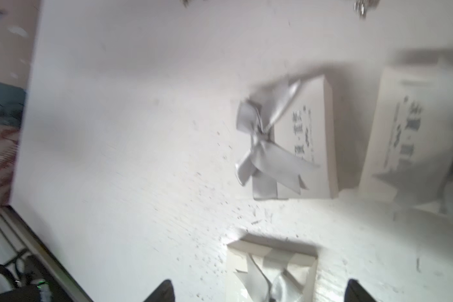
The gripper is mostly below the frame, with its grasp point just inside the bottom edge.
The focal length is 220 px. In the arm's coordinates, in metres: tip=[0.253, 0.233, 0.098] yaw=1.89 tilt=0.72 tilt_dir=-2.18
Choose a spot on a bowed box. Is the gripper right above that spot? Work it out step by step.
Bowed box: at (272, 260)
Spot straight below the gripper: (312, 244)
Gap right in the picture ≈ -0.027 m
Gap up in the picture ≈ -0.011 m
Picture right, in the arm's axes = (cos(yaw), sin(yaw)) = (cos(1.89), sin(1.89)) = (-0.314, 0.949)
Picture up, in the arm's axes = (-sin(yaw), cos(yaw)) = (-0.949, -0.314)
Move = gap right × picture right + gap up × picture up = -0.027 × (-0.314, 0.949) + (-0.011) × (-0.949, -0.314) = (0.019, -0.022) m
Goal = tip + move = (0.253, 0.233) + (0.019, -0.022) = (0.272, 0.211) m
Length of the move = √(0.019² + (-0.022)²) = 0.029 m
Lined up (within 0.02 m)? 0.029 ≥ 0.02, so no
